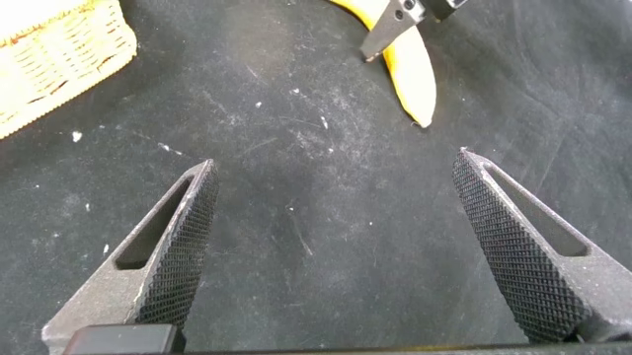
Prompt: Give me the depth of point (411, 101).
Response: The camera is 28.6 cm from point (411, 101).

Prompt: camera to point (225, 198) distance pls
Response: It's about 22.0 cm away.

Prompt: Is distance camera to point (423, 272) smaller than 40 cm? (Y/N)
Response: Y.

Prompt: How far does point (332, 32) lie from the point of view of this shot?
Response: Roughly 30.8 cm.

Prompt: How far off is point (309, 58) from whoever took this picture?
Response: 28.7 cm.

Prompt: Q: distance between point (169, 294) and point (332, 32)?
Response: approx 29.0 cm

